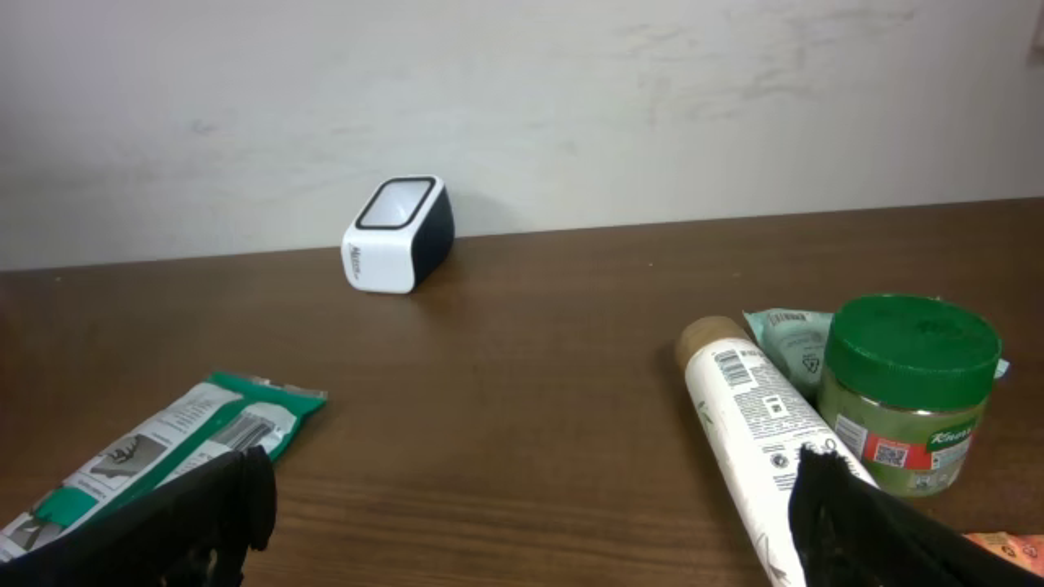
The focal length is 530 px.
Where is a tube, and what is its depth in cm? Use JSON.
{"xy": [759, 421], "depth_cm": 25.9}
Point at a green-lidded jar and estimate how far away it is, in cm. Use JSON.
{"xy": [911, 348], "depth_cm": 23.8}
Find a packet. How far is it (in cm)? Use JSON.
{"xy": [237, 413], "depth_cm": 39.4}
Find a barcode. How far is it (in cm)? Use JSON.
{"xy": [729, 366], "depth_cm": 30.0}
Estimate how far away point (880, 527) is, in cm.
7.0
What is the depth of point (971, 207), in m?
0.533
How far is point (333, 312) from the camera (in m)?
0.547
